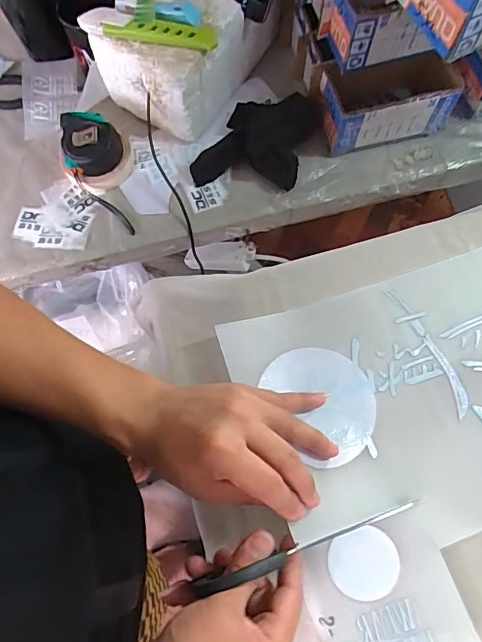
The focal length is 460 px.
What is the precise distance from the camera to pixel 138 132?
2.082ft

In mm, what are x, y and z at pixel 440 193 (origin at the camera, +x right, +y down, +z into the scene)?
(280, -179, 642)

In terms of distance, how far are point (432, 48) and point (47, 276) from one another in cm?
55.4

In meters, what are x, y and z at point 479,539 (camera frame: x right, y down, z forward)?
(0.181, 0.167, 0.348)

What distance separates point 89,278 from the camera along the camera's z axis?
0.905m

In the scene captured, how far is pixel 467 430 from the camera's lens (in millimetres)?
374

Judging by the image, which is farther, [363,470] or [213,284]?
[213,284]

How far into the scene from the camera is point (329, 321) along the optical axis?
0.405m

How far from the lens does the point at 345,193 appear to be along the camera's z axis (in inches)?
23.61

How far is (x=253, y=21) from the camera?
1.929 ft

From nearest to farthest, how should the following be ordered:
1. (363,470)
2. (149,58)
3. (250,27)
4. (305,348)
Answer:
1. (363,470)
2. (305,348)
3. (149,58)
4. (250,27)

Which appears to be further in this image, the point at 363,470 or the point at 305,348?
the point at 305,348

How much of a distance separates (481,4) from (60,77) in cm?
54.7

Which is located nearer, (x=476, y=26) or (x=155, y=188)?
(x=476, y=26)

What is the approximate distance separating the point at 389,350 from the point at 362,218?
0.310 meters

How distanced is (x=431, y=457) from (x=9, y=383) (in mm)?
320

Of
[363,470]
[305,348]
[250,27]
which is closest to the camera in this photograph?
[363,470]

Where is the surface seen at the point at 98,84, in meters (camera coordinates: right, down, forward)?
(-0.194, -0.322, 0.622)

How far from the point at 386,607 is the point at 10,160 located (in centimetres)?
68.3

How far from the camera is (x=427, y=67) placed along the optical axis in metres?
0.572

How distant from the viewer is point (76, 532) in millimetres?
351

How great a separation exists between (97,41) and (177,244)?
257mm

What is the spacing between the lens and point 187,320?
42.4 centimetres
